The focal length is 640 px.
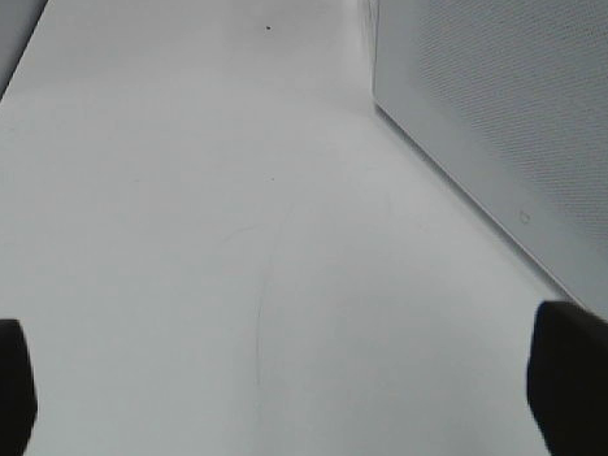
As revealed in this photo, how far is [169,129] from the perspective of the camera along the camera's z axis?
53.3 centimetres

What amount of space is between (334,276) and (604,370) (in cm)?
32.9

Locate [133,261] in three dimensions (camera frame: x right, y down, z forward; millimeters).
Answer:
(-119, 24, 444)

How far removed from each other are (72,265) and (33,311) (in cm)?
4.1

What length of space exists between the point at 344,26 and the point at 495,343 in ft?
1.167

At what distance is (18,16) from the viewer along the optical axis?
2.069 feet

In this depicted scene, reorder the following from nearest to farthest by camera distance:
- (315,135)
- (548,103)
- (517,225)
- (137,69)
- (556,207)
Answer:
(548,103), (556,207), (517,225), (315,135), (137,69)

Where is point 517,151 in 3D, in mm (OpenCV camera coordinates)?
(129, -47, 394)

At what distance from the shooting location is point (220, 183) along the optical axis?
0.488 meters

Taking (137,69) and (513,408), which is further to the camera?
(137,69)

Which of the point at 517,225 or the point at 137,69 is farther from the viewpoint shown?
the point at 137,69

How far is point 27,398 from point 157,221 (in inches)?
13.94

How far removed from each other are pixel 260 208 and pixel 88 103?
0.682 feet

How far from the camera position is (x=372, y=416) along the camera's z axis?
1.192 ft

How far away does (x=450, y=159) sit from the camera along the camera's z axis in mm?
466

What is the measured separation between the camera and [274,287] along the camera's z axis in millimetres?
423

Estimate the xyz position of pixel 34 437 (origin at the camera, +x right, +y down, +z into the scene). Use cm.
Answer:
(-15.3, 11.9, 36.5)

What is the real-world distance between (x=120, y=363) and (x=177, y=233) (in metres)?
0.105

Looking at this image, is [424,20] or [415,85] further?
[415,85]

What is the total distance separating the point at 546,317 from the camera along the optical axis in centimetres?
11.7

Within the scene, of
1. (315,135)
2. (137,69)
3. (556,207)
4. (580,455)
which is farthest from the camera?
(137,69)

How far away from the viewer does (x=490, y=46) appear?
377mm

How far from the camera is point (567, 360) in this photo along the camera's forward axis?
110mm
